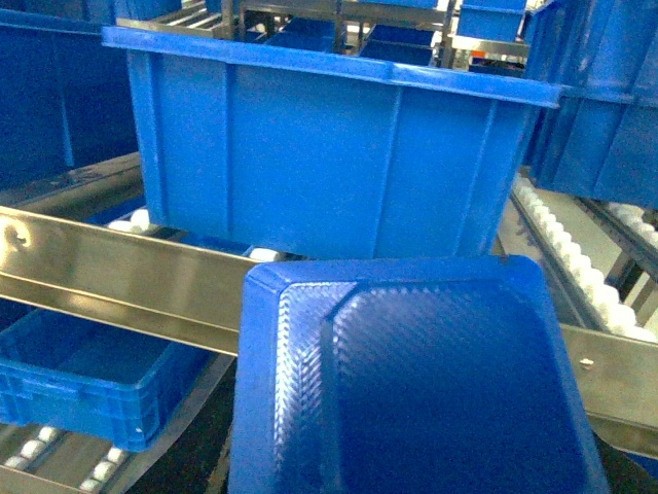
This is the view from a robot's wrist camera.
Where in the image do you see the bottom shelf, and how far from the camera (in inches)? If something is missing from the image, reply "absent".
(41, 458), 30 inches

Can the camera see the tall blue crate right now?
Yes

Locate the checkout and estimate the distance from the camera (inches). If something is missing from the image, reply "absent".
absent

